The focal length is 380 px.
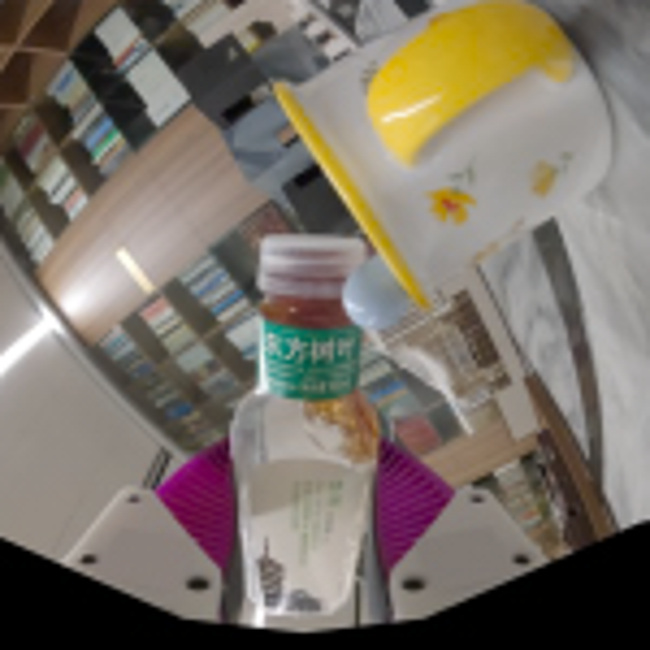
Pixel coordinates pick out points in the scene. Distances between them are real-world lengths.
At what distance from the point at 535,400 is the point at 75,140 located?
2757 mm

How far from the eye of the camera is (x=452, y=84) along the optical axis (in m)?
0.07

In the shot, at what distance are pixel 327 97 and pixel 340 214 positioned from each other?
1.270 ft

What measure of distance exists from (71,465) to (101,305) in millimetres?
1224

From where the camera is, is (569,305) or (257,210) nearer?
(569,305)

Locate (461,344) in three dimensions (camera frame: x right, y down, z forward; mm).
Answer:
(263, 41, 699)

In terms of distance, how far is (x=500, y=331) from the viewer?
2.183 feet

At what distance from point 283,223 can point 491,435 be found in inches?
92.22

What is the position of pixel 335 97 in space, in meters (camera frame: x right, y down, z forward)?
(0.003, -0.058, 0.085)

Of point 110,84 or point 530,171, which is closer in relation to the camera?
point 530,171

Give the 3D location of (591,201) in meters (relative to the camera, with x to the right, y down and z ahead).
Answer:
(0.117, -0.050, 0.127)

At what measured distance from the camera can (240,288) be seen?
230.1cm

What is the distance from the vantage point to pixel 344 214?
46.3cm

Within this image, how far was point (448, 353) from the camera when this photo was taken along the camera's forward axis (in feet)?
2.33

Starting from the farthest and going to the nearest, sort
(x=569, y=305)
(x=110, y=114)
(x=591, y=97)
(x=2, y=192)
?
(x=2, y=192), (x=110, y=114), (x=569, y=305), (x=591, y=97)

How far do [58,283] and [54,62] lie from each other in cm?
165.3

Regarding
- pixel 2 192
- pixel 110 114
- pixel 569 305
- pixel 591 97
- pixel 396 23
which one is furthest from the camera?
pixel 2 192

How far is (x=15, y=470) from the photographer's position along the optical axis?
1.66 metres

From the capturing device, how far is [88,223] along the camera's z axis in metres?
2.11

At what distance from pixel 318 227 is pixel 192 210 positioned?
184.5 centimetres

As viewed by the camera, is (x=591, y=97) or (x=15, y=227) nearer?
(x=591, y=97)

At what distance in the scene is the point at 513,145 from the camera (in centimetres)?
8.0

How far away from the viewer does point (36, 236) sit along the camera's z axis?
2.15 meters
